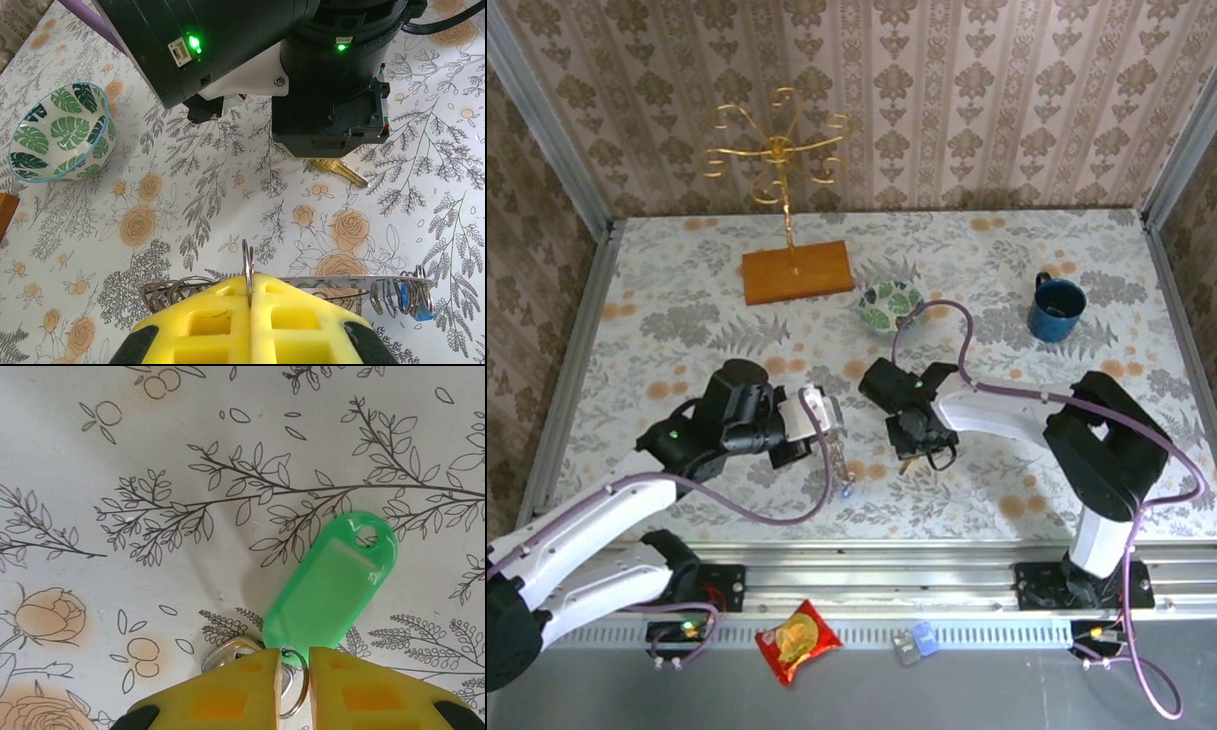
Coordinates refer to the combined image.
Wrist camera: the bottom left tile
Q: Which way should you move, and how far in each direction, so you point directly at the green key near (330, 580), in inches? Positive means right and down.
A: [0.4, -0.7]
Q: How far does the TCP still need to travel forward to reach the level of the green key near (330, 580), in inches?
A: 0.5
